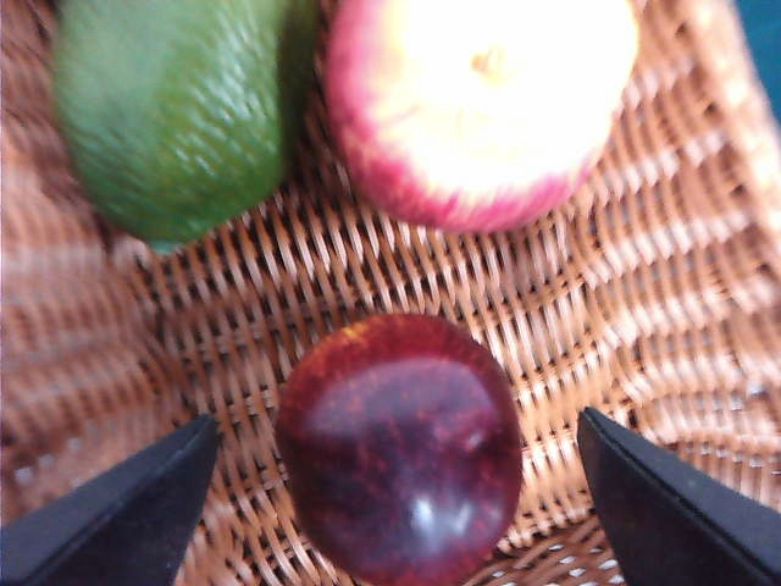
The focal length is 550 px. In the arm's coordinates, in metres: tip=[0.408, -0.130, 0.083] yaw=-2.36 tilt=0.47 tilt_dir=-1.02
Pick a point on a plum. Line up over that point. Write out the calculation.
Plum: at (402, 453)
Going straight down, the gripper lands at: (404, 427)
Error right in the image ≈ -0.001 m
Error up in the image ≈ -0.004 m
Image right, in the arm's axes = (cos(yaw), sin(yaw)) = (cos(-2.36), sin(-2.36)) = (-0.710, -0.704)
Image up, in the arm's axes = (-sin(yaw), cos(yaw)) = (0.704, -0.710)
Move = error right * image right + error up * image up = -0.001 * (-0.710, -0.704) + (-0.004) * (0.704, -0.710) = (-0.002, 0.004) m
New position = tip + move = (0.408, -0.130) + (-0.002, 0.004) = (0.406, -0.126) m
Length of the move = sqrt((-0.002)^2 + 0.004^2) = 0.004 m
Lined up to begin with (within 0.02 m)? 0.004 < 0.02, so yes
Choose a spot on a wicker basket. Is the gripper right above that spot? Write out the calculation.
Wicker basket: at (610, 281)
Going straight down, the gripper lands at: (404, 427)
Error right in the image ≈ 0.071 m
Error up in the image ≈ 0.038 m
Image right, in the arm's axes = (cos(yaw), sin(yaw)) = (cos(-2.36), sin(-2.36)) = (-0.710, -0.704)
Image up, in the arm's axes = (-sin(yaw), cos(yaw)) = (0.704, -0.710)
Move = error right * image right + error up * image up = 0.071 * (-0.710, -0.704) + 0.038 * (0.704, -0.710) = (-0.024, -0.077) m
New position = tip + move = (0.408, -0.130) + (-0.024, -0.077) = (0.384, -0.207) m
Length of the move = sqrt((-0.024)^2 + (-0.077)^2) = 0.081 m
Lined up (within 0.02 m)? 0.081 >= 0.02, so no
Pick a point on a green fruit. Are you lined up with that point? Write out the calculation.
Green fruit: at (172, 103)
Going straight down, the gripper lands at: (404, 427)
Error right in the image ≈ -0.049 m
Error up in the image ≈ 0.068 m
Image right, in the arm's axes = (cos(yaw), sin(yaw)) = (cos(-2.36), sin(-2.36)) = (-0.710, -0.704)
Image up, in the arm's axes = (-sin(yaw), cos(yaw)) = (0.704, -0.710)
Move = error right * image right + error up * image up = -0.049 * (-0.710, -0.704) + 0.068 * (0.704, -0.710) = (0.083, -0.014) m
New position = tip + move = (0.408, -0.130) + (0.083, -0.014) = (0.491, -0.144) m
Length of the move = sqrt(0.083^2 + (-0.014)^2) = 0.084 m
Lined up (within 0.02 m)? 0.084 >= 0.02, so no
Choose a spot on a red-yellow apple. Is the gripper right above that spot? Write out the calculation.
Red-yellow apple: at (482, 99)
Going straight down, the gripper lands at: (404, 427)
Error right in the image ≈ 0.015 m
Error up in the image ≈ 0.067 m
Image right, in the arm's axes = (cos(yaw), sin(yaw)) = (cos(-2.36), sin(-2.36)) = (-0.710, -0.704)
Image up, in the arm's axes = (-sin(yaw), cos(yaw)) = (0.704, -0.710)
Move = error right * image right + error up * image up = 0.015 * (-0.710, -0.704) + 0.067 * (0.704, -0.710) = (0.037, -0.058) m
New position = tip + move = (0.408, -0.130) + (0.037, -0.058) = (0.445, -0.188) m
Length of the move = sqrt(0.037^2 + (-0.058)^2) = 0.069 m
Lined up (within 0.02 m)? 0.069 >= 0.02, so no
